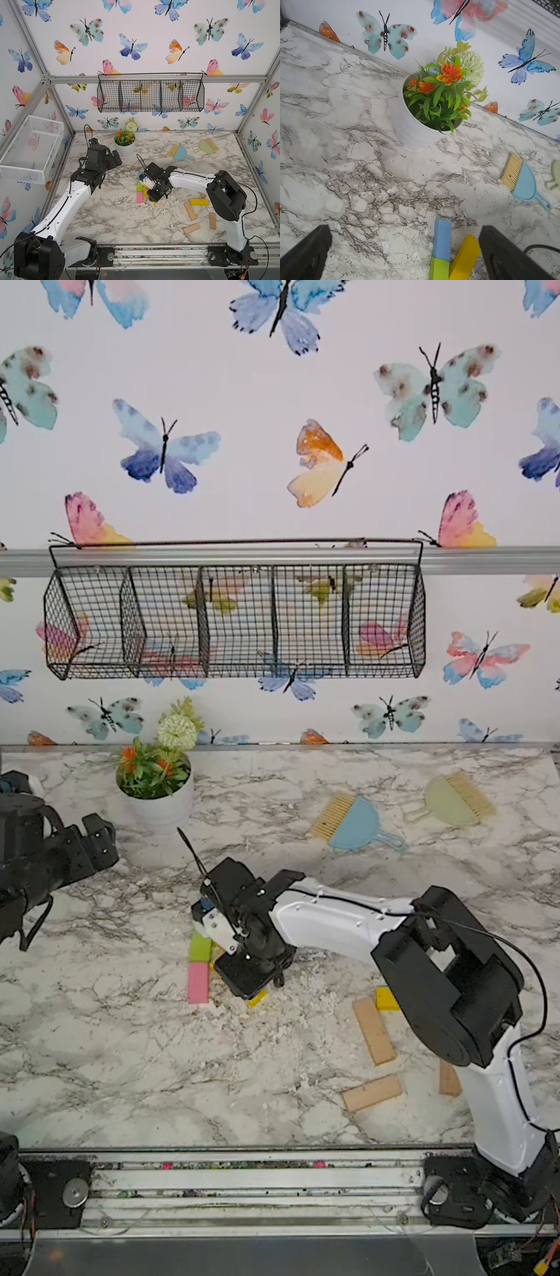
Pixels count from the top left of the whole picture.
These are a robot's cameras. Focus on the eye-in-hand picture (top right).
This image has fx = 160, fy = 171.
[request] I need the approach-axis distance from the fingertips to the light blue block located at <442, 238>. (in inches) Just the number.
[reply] 4.9
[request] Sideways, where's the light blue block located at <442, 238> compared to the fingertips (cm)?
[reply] right 7.3
